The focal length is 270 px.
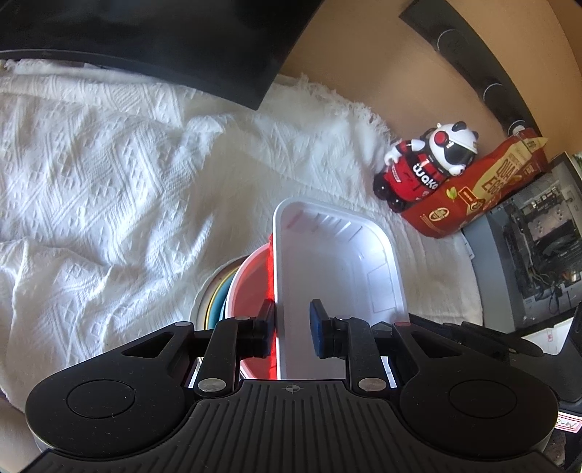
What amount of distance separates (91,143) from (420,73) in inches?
20.71

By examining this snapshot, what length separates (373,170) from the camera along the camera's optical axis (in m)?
0.554

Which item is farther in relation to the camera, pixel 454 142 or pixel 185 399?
pixel 454 142

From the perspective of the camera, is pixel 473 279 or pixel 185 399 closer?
pixel 185 399

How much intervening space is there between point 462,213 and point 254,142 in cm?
43.5

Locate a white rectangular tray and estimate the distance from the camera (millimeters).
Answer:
(335,269), 194 millimeters

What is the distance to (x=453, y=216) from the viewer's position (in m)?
0.511

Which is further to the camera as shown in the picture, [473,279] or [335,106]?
[473,279]

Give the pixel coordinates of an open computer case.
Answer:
(535, 247)

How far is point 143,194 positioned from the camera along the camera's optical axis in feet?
0.866

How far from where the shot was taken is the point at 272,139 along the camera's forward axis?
404mm

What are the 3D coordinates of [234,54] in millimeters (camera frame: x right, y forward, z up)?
(-71, 275, 229)

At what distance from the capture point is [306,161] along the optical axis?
0.447m

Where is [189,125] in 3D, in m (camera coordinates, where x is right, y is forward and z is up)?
(-0.132, 0.317, 0.149)

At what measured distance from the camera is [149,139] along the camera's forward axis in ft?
0.922

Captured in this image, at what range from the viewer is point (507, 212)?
585 millimetres

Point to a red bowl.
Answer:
(251,283)

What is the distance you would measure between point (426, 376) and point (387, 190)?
53.0 centimetres

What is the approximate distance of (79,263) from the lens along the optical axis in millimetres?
219

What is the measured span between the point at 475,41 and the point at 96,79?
0.585 meters
